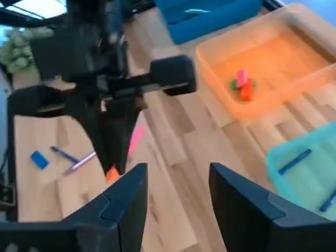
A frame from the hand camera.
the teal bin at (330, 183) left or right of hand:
Right
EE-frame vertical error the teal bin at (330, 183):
Down by 161 mm
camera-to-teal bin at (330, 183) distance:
387 mm
